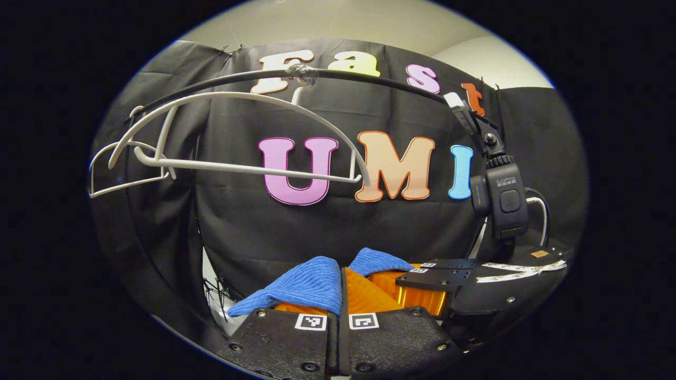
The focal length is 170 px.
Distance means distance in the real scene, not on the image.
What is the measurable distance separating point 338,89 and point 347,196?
488 mm

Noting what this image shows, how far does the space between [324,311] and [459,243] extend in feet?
2.597

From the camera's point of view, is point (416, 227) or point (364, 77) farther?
point (416, 227)

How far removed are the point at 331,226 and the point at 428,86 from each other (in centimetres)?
86.2

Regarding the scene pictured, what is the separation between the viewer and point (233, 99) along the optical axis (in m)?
0.534

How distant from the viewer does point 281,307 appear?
7.4 centimetres

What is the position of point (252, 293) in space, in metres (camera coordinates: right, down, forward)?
(-0.464, 0.622, 0.674)

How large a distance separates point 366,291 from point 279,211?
1.911 ft

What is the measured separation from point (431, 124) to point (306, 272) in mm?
756

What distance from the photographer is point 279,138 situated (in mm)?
580

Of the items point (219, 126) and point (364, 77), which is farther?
point (219, 126)

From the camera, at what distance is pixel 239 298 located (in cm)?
71.7

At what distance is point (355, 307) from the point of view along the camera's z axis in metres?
0.075

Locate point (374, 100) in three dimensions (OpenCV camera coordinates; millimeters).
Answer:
(146, -412, 563)

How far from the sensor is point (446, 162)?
60.4 cm

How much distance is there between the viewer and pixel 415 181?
0.602m

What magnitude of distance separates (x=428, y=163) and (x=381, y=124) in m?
0.252

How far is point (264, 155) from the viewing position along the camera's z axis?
0.589 m

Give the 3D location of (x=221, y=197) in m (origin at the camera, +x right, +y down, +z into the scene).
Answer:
(-0.487, 0.025, 0.587)

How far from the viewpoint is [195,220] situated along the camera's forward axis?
0.562m
